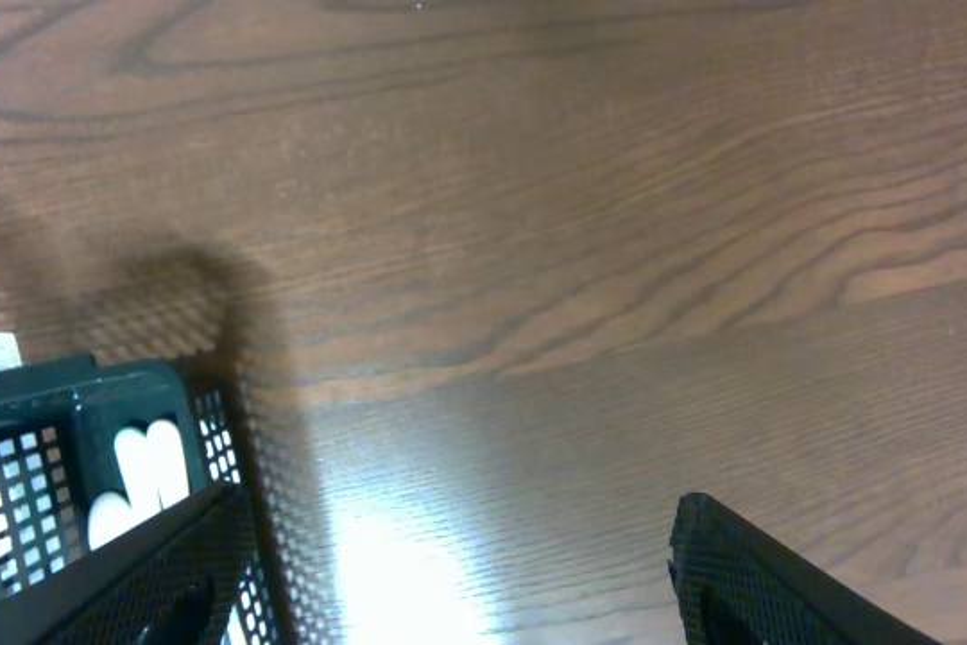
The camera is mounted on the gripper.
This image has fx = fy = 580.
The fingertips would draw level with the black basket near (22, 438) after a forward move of 20 cm.
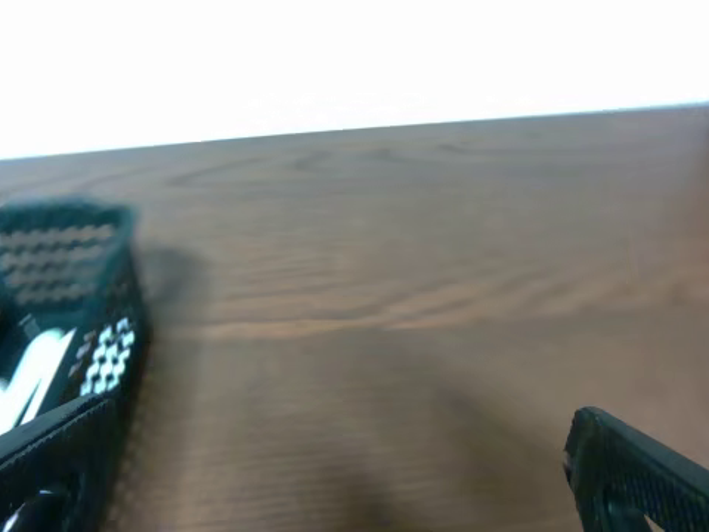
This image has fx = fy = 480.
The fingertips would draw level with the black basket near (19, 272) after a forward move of 23 cm.
